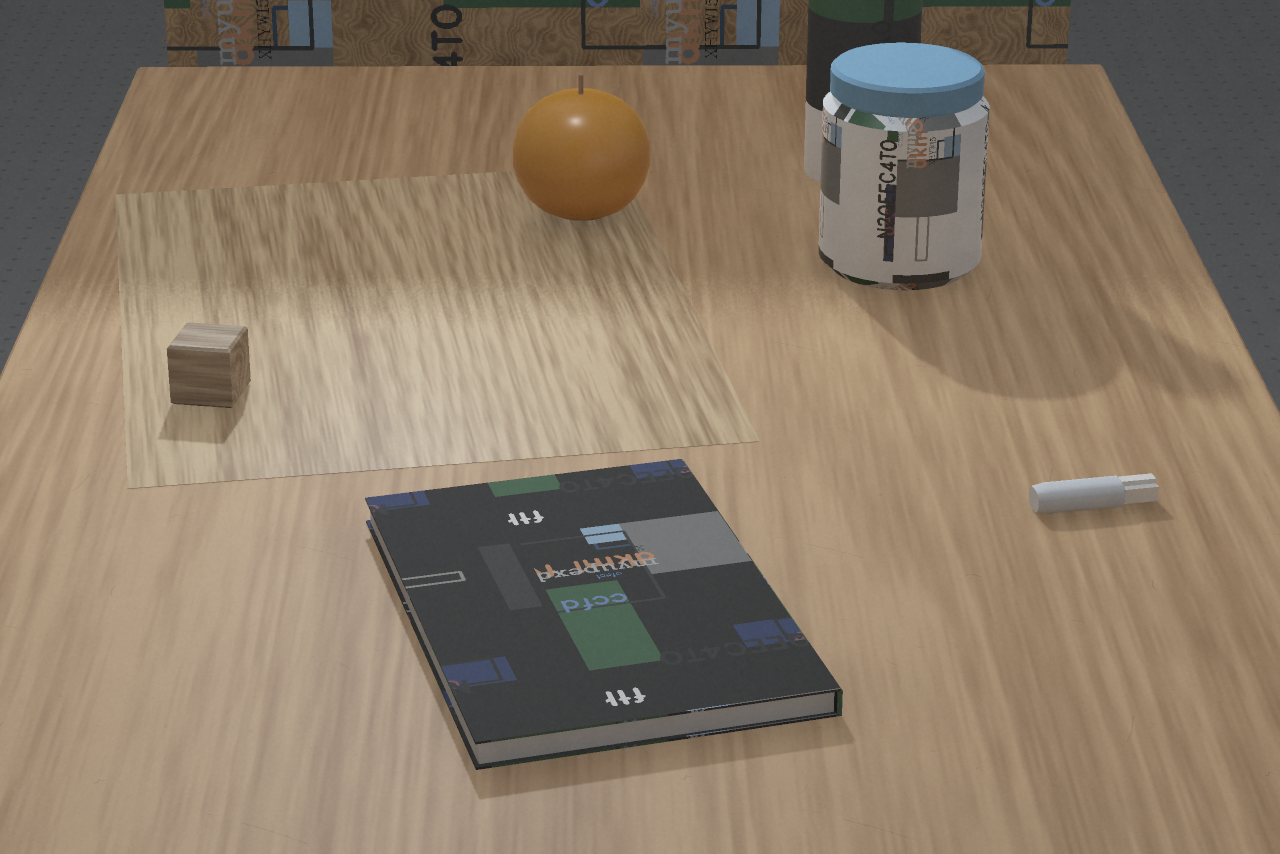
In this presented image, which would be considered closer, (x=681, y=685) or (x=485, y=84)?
(x=681, y=685)

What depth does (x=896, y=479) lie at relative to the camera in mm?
1233

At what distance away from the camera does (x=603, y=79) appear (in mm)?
1718

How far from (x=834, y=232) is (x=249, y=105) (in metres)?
0.415

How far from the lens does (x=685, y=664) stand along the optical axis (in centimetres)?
106.7

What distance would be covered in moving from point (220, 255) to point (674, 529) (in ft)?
1.290

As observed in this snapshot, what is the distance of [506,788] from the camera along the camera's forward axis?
1.012 metres

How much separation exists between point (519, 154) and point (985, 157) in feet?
0.786

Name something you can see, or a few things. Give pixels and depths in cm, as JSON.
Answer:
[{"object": "block", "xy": [208, 365], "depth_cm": 128.8}, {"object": "book", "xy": [594, 614], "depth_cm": 110.2}]

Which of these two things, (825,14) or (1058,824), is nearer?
(1058,824)

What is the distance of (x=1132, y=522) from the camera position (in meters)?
1.198

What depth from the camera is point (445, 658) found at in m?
1.071

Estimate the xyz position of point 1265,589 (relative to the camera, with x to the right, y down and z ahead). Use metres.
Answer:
(0.246, 0.064, 1.145)

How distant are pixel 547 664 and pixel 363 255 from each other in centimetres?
44.5

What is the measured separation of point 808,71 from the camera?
5.082 ft

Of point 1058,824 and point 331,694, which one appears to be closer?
point 1058,824

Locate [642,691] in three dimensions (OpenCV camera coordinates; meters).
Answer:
(0.001, 0.095, 1.050)

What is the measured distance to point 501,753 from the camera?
1025 millimetres
